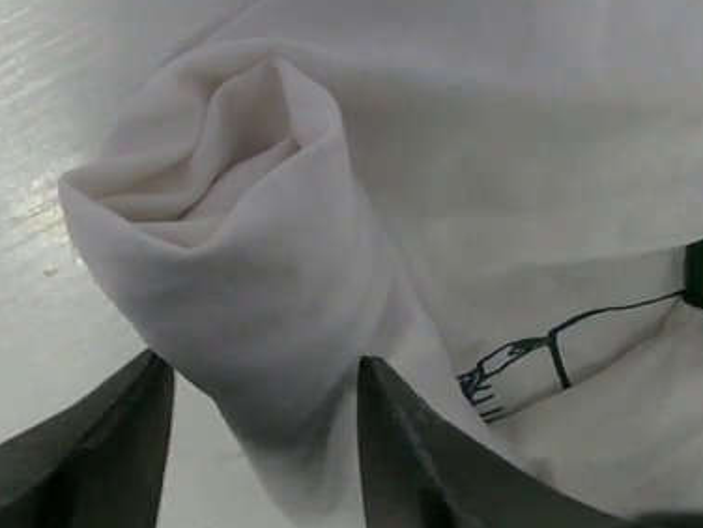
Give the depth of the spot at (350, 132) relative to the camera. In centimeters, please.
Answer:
Looks like 14.9 cm.
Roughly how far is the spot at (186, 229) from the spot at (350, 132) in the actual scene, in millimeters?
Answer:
It comes to 42 mm.
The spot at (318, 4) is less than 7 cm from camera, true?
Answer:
No
